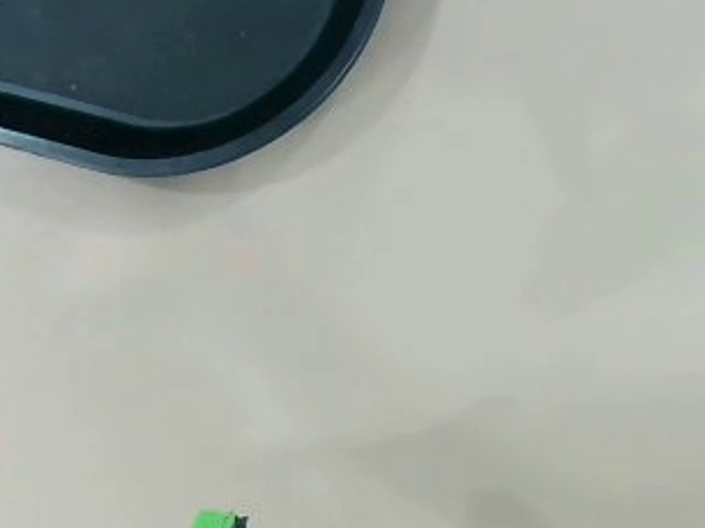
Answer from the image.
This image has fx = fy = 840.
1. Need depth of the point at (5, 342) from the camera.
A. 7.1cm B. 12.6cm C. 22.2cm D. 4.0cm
C. 22.2cm
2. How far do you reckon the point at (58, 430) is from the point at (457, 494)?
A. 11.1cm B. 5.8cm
A. 11.1cm
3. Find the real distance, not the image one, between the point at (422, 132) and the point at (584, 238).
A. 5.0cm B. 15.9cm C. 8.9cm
A. 5.0cm
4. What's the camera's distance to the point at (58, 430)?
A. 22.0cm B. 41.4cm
A. 22.0cm
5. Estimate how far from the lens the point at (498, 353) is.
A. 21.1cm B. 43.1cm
A. 21.1cm
